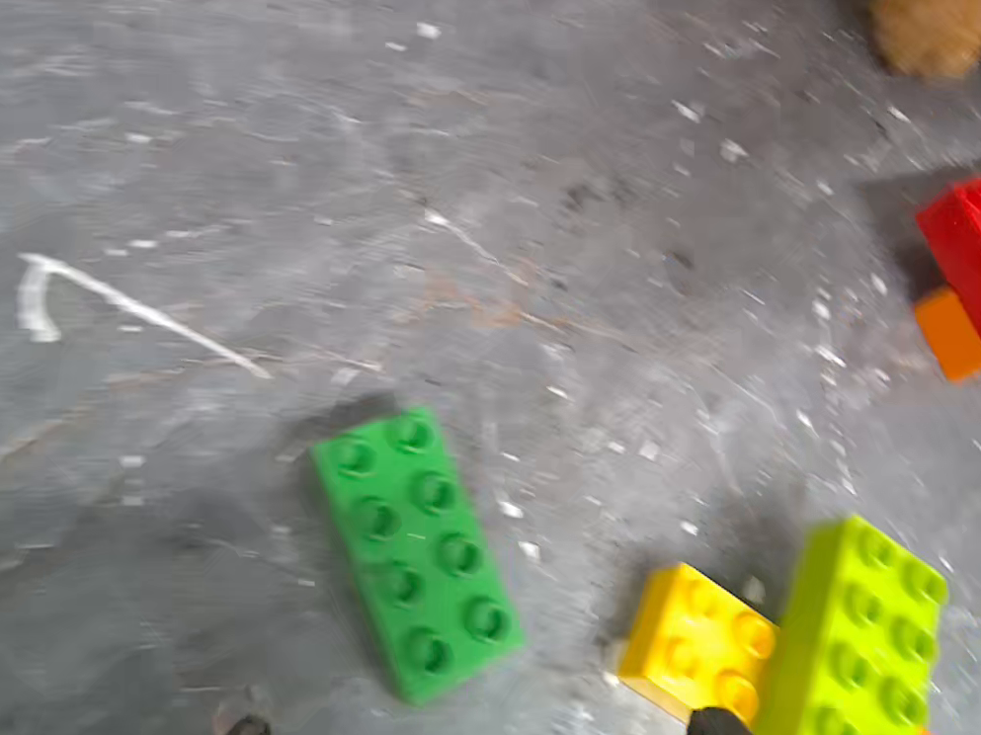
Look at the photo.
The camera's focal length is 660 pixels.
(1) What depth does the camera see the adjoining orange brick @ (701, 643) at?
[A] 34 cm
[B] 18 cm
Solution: B
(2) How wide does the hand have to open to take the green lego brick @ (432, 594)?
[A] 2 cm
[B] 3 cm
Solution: B
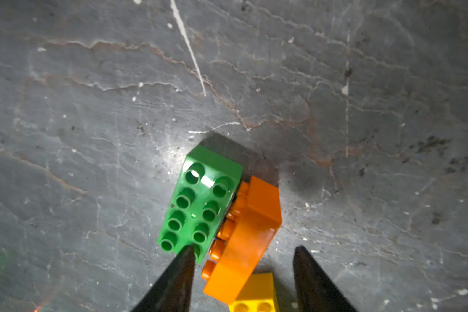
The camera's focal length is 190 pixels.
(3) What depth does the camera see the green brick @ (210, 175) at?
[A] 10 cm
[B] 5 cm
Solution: A
